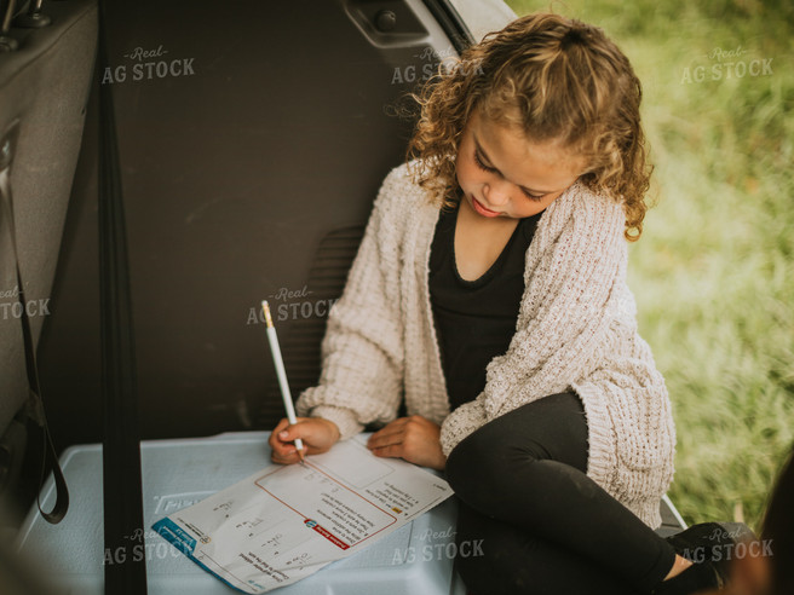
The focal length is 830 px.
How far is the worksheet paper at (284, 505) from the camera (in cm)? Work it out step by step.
Opposite edges: (153, 530), (451, 490)
Actual span ≈ 39.4 cm
Span in pixels = √((451 - 153)² + (530 - 490)²) = 301 px
Distance = focal length · actual span / span in pixels = 830 · 39.4 / 301 = 108.6 cm
